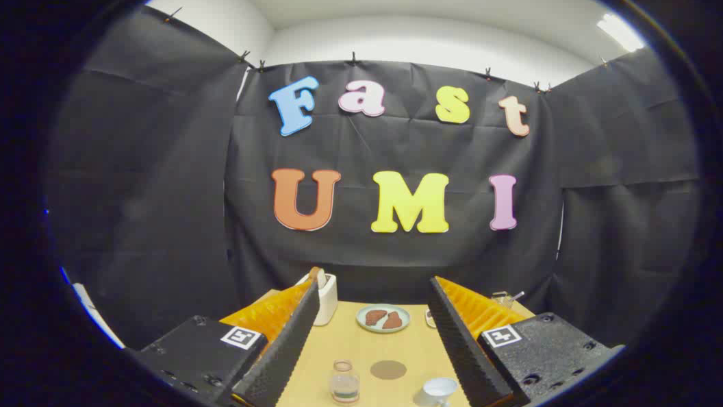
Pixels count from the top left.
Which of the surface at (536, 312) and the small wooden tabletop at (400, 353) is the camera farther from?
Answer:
The surface at (536, 312) is further.
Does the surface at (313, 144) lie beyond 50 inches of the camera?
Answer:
Nope
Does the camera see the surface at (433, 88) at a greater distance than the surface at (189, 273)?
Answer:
Yep
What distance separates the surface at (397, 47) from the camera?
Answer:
Estimated at 42.4 inches.
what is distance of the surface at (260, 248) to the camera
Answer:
Depth: 38.1 inches.
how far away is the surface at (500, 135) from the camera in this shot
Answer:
37.7 inches, roughly.
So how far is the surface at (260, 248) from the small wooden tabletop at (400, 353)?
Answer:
It comes to 31.0 inches.
